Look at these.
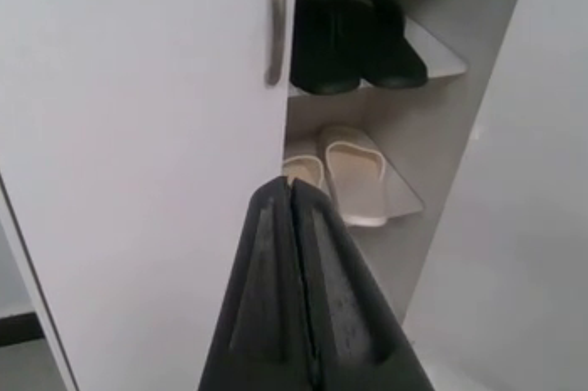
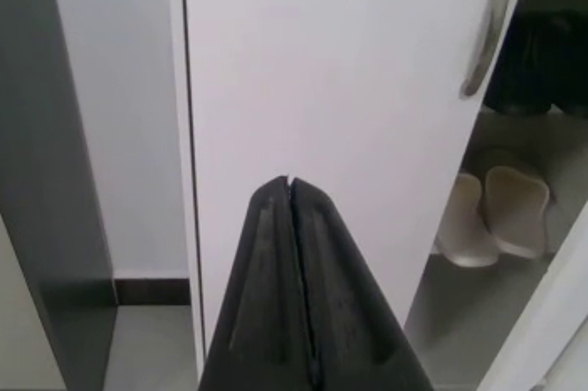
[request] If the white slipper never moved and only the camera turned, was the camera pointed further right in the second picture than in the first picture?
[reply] no
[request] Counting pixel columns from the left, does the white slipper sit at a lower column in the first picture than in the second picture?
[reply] yes
